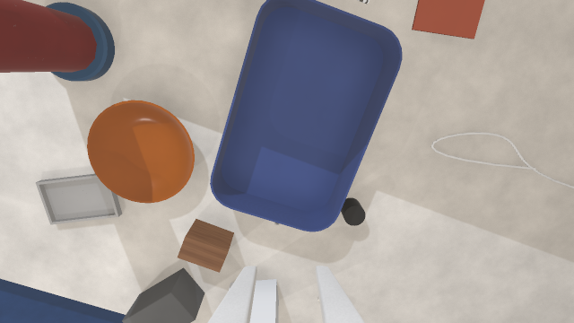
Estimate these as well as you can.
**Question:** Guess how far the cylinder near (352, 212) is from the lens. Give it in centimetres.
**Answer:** 42.0 cm

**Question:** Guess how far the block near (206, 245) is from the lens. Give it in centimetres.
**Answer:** 40.4 cm

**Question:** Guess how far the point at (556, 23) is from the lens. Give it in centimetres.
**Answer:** 38.8 cm

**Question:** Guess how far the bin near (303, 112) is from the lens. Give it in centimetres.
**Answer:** 41.0 cm

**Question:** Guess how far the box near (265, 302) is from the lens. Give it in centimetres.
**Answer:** 43.1 cm

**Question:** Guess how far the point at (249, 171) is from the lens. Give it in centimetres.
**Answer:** 43.1 cm

